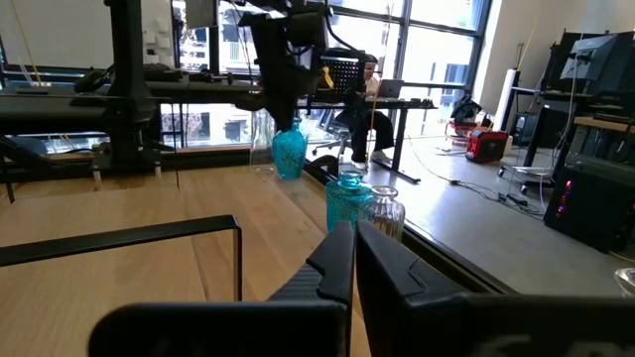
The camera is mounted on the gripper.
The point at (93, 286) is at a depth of 28.0 cm.
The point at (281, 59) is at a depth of 54.6 cm.
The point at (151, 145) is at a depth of 71.2 cm.
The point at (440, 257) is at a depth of 41.9 cm.
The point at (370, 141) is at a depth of 394.2 cm.
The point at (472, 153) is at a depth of 446.0 cm.
